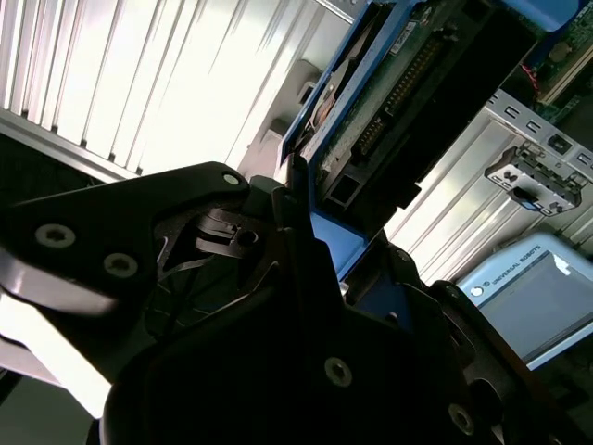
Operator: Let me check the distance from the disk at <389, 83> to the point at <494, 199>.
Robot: About 44.9 cm
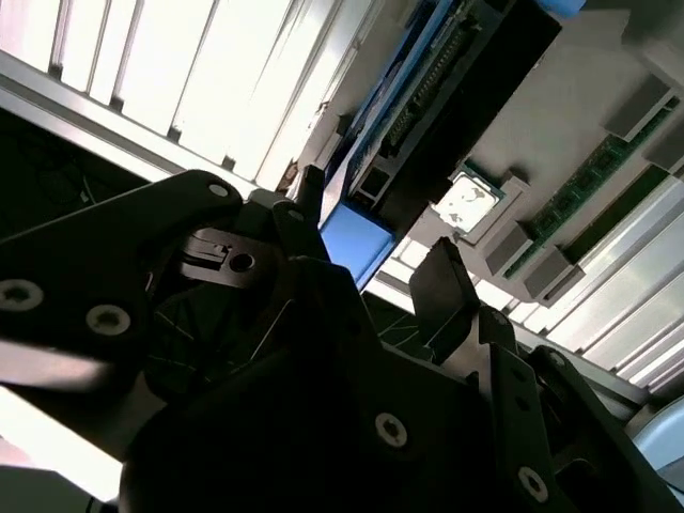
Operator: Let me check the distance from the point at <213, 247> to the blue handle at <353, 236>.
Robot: About 4.5 cm
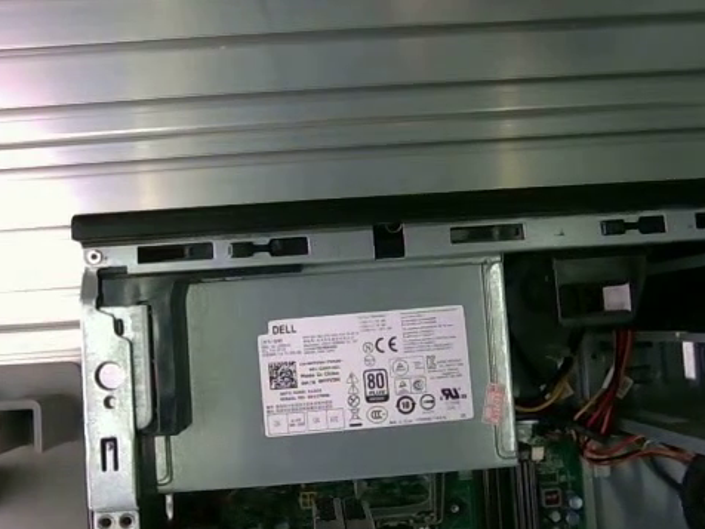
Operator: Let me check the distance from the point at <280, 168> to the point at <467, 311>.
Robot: About 20.0 cm
